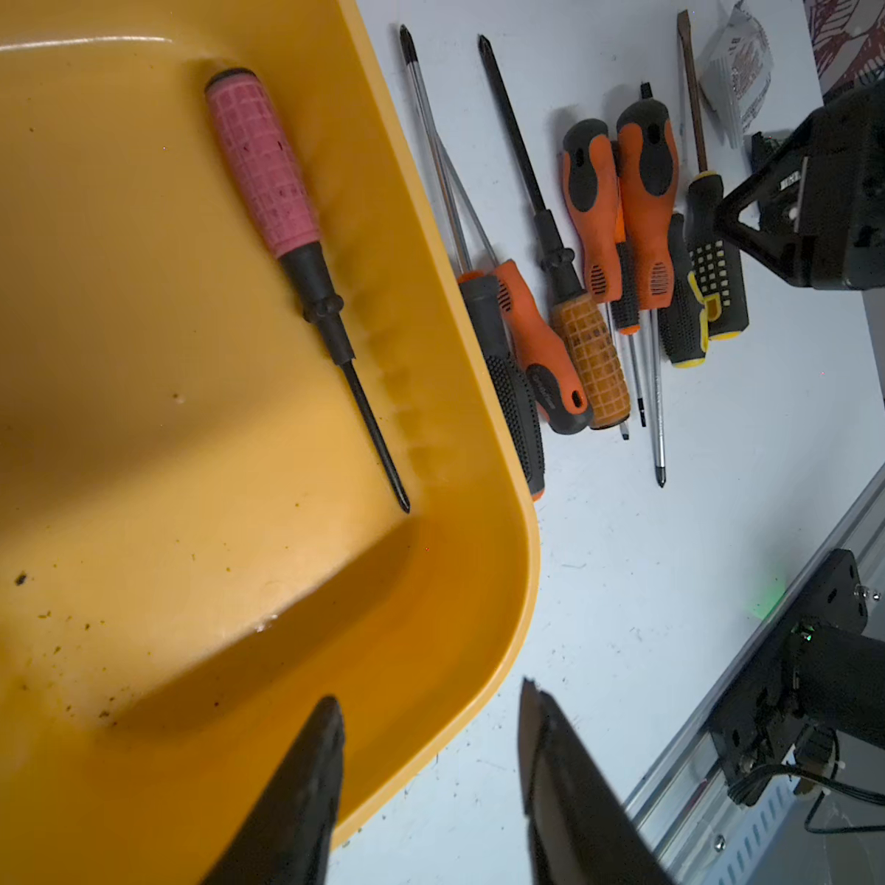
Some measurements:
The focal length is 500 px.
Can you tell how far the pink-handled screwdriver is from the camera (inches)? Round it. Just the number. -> 6
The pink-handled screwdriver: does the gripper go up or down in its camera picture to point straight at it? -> up
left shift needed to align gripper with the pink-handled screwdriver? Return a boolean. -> True
